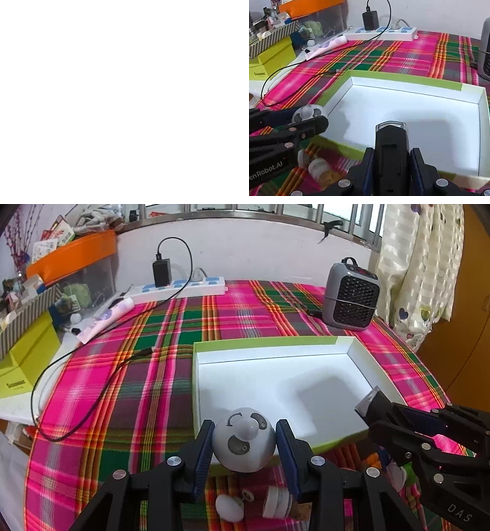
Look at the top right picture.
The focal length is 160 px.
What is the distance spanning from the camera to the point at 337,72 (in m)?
0.38

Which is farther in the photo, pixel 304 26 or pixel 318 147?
pixel 304 26

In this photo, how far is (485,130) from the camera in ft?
0.51

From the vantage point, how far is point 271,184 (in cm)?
18.1

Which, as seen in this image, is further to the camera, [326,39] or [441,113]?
[326,39]

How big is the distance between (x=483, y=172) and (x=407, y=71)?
0.794ft

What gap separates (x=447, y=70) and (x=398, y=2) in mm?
400

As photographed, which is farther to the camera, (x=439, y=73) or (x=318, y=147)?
(x=439, y=73)

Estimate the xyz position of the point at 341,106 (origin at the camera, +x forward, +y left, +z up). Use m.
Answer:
(0.276, 0.048, -0.014)

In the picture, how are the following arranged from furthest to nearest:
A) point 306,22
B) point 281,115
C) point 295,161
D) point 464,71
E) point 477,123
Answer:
point 306,22 > point 464,71 > point 477,123 > point 281,115 > point 295,161

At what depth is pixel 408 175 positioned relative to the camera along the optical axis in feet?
0.32

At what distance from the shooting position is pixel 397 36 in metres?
0.46

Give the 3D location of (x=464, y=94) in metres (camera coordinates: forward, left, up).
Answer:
(0.218, -0.147, 0.008)

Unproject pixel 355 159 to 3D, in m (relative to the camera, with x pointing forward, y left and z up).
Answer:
(0.191, 0.019, -0.077)

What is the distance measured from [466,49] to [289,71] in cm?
53.8

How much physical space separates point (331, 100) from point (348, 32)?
372 mm

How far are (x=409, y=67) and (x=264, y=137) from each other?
0.30 metres

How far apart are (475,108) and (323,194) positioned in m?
0.24

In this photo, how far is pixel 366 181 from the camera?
0.266ft

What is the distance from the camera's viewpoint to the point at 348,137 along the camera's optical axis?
0.22 metres

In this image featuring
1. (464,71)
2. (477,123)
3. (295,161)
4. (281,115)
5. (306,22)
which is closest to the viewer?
(295,161)

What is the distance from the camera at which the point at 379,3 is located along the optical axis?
577mm

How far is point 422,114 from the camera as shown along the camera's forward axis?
8.89 inches
